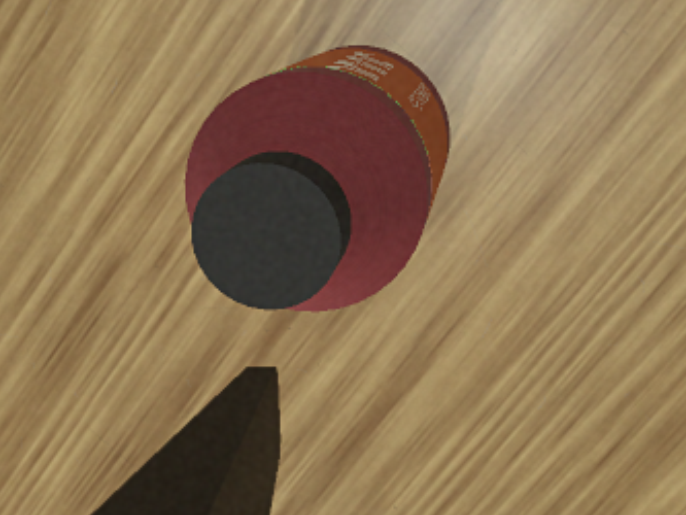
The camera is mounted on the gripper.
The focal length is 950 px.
1. Let me know whether the bottle near column 318, row 180 is farther from the camera than 40 cm.
No
2. Give me the depth of the point at column 388, row 474. Give it in cm.
33.7
3. Looking at this photo, what's the depth of the point at column 433, row 396 (cm)?
32.6
4. Is the point at column 614, row 180 at a shallower depth than the point at column 365, row 231?
No
5. Work out how far the point at column 186, row 299 is from the camera's viewpoint. Give it in cm.
33.1
6. How far does the camera sit from the point at column 299, row 21 (cm)?
29.7
7. Range to the point at column 58, row 285 (cm)?
33.8
